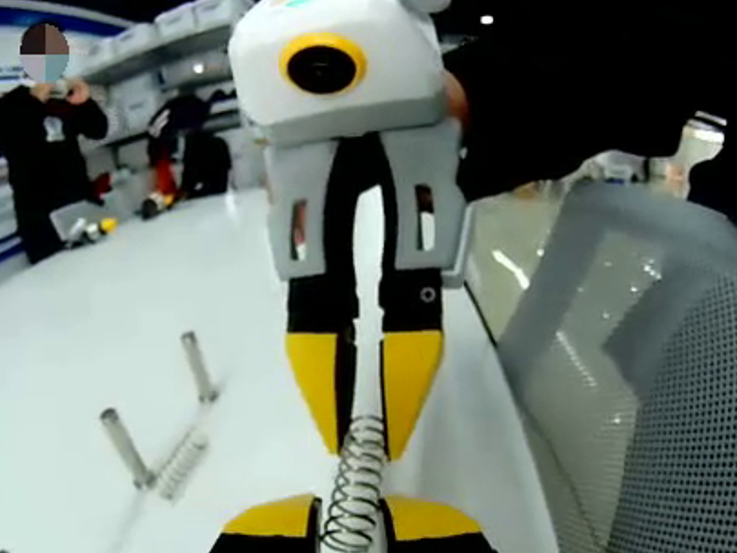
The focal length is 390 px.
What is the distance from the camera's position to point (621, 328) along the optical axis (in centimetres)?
21.1

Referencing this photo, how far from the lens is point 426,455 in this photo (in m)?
0.211

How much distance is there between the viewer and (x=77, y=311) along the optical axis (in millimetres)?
462

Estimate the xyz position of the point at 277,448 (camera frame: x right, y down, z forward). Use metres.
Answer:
(-0.057, 0.109, 0.222)

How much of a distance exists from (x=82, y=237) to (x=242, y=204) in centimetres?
54.4

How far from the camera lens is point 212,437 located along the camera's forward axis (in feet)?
0.758

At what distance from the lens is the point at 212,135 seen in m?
2.031

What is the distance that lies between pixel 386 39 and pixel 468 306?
0.328m

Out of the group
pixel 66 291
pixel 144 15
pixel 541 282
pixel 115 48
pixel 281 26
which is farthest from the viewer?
pixel 144 15

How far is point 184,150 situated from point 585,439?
2429 millimetres

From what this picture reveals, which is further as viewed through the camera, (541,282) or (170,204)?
(170,204)

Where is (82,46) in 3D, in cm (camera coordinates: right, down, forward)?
(-213.2, -188.0, 197.1)

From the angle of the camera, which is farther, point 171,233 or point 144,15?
point 144,15

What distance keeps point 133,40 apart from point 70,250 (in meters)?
1.857

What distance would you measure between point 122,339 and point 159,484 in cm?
24.6

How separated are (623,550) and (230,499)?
217 millimetres

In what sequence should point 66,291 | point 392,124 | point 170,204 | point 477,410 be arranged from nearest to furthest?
point 392,124 → point 477,410 → point 66,291 → point 170,204

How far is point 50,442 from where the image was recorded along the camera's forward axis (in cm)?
20.8

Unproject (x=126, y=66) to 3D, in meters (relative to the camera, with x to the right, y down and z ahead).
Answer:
(-1.679, -1.574, 2.070)

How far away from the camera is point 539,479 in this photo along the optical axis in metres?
0.184

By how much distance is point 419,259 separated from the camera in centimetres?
13.5

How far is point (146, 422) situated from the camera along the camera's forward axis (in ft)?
0.795

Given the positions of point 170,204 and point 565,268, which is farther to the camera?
point 170,204
